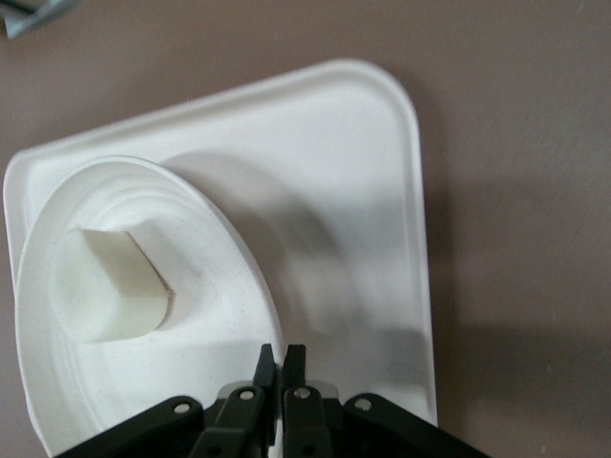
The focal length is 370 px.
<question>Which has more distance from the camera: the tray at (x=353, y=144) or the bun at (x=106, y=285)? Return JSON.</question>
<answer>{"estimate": "bun"}</answer>
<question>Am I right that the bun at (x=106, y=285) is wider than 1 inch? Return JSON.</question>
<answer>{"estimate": true}</answer>
